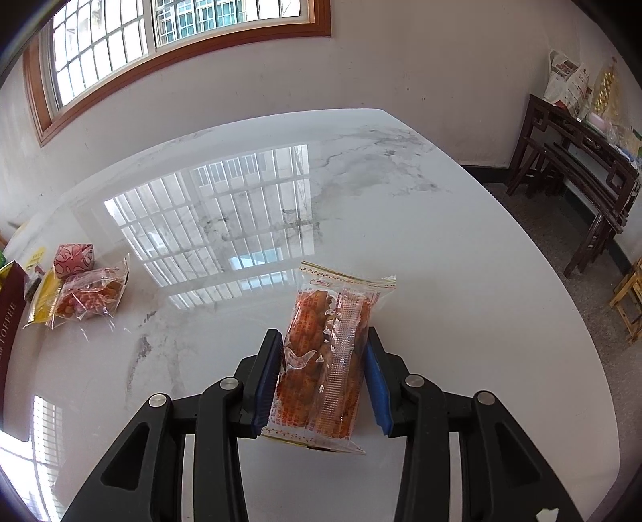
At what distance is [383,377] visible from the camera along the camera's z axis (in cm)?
8.0

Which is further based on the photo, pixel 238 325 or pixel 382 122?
pixel 382 122

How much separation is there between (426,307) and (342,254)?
6.5 cm

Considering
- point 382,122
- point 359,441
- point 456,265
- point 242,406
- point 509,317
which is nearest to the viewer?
point 242,406

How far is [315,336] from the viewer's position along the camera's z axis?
0.104m

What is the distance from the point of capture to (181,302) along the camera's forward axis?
144 millimetres

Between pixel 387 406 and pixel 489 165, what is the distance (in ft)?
6.039

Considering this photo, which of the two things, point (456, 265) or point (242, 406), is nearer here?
point (242, 406)

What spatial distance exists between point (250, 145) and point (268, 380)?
326 millimetres

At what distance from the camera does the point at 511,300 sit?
13.5 centimetres

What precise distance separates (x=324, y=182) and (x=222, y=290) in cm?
14.1

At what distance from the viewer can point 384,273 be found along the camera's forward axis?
153 mm

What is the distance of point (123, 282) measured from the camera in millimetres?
143

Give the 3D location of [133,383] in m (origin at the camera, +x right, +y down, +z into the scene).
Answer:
(-0.113, 0.067, 0.106)

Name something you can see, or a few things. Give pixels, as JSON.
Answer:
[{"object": "stool", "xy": [630, 297]}, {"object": "pink patterned pack", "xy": [74, 257]}, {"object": "clear orange bag", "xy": [92, 297]}, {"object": "dark wooden side table", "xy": [578, 168]}]

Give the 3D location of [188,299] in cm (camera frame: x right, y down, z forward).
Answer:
(-8.6, 1.8, 14.6)

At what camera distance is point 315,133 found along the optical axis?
1.059 ft

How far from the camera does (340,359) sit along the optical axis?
3.87 inches
